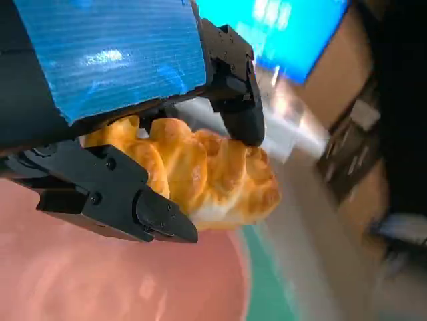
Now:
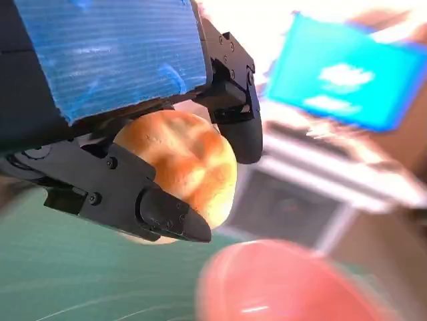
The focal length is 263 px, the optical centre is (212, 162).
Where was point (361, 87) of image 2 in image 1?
[285, 32]
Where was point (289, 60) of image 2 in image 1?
out of view
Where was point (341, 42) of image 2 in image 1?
out of view
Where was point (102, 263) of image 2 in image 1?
out of view
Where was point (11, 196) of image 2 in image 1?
out of view
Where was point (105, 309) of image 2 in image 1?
out of view
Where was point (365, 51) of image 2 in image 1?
out of view
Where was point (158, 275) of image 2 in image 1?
out of view
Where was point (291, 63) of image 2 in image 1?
out of view
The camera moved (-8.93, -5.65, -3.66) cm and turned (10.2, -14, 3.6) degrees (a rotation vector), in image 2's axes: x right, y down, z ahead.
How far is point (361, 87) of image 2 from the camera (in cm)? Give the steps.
Same point in image 1: (285, 32)
Lens distortion: small
Without the rotation = (285, 32) rotated by (-10.2, 14, -3.6) degrees = (345, 70)
Shift in y = 70 − 87 = -17 px
Pixels from centre = 70 − 162 = -92 px
Depth = (focal length × move down − pixels from centre × move ahead) ÷ shift = (263 × (-5.65) − (-92) × (-3.66)) ÷ (-17) = (-1485.95 − 336.72) ÷ (-17) = -1822.67 ÷ (-17) = 107.2 cm
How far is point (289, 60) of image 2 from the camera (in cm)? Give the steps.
Same point in image 1: out of view, so can't triangulate
Estimated depth ≈ 103.5 cm
